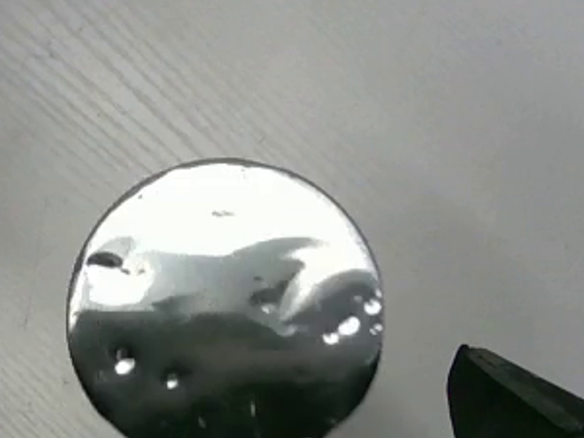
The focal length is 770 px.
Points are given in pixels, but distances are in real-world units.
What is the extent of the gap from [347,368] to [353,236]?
0.91 inches

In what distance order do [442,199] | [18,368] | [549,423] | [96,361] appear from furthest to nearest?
[442,199], [18,368], [96,361], [549,423]

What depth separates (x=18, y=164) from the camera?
275mm

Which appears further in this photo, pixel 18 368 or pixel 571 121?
pixel 571 121

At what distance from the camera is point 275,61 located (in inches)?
11.34

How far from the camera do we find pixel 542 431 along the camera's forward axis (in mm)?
106

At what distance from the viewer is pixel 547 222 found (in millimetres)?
292

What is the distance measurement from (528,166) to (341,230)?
177 millimetres

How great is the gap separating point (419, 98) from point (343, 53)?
3.3cm

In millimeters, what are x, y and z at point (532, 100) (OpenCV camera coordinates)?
(88, -44, 296)

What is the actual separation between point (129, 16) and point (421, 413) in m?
0.181

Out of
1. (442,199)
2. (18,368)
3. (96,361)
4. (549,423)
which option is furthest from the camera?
(442,199)

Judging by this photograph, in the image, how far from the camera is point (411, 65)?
11.53 inches

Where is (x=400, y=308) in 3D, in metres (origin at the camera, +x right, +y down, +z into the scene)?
(0.039, 0.033, 0.284)

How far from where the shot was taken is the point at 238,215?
5.30 inches

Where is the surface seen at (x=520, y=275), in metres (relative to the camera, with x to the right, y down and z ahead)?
(0.083, 0.021, 0.290)

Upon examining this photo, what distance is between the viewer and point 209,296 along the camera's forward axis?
0.434 feet

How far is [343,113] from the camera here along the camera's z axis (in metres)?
0.289

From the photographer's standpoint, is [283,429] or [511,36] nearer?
[283,429]

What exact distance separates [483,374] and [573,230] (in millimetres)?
180

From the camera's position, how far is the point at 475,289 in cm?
28.8

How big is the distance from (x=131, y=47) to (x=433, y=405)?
6.77 inches

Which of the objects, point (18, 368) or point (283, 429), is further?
point (18, 368)
